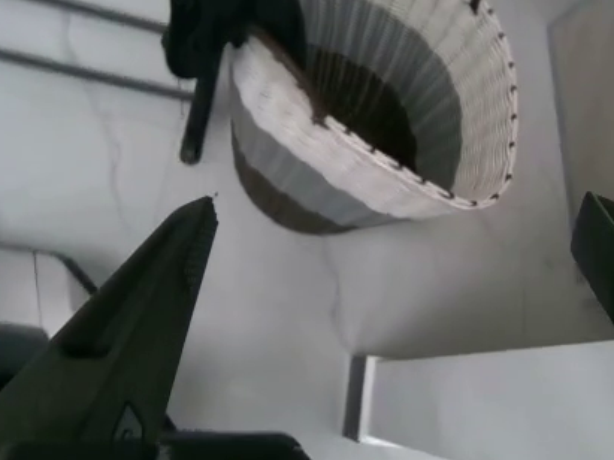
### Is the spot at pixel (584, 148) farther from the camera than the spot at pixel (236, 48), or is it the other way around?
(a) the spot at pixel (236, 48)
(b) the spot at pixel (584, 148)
(b) the spot at pixel (584, 148)

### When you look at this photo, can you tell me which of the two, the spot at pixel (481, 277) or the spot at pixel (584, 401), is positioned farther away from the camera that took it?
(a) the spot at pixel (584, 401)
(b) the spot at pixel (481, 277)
(b) the spot at pixel (481, 277)

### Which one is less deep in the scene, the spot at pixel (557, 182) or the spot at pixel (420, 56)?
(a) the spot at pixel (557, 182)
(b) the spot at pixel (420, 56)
(b) the spot at pixel (420, 56)

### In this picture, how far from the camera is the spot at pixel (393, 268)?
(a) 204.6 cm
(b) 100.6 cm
(b) 100.6 cm

